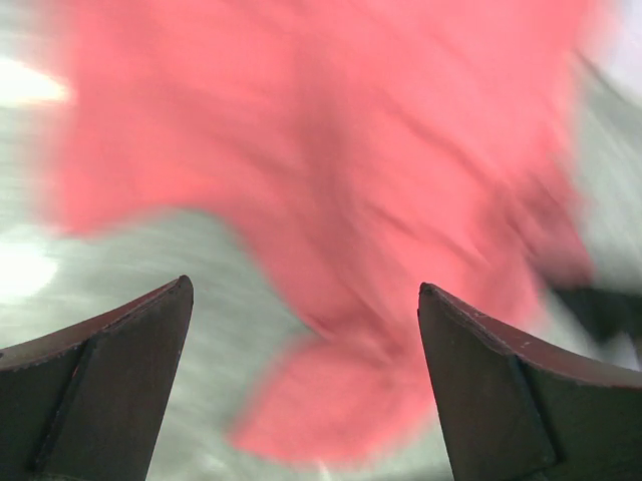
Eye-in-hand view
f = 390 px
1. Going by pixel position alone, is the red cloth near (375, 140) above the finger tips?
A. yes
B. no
A.
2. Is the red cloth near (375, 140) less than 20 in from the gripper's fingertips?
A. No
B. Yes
B.
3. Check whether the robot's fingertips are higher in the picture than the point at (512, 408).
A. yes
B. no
A.
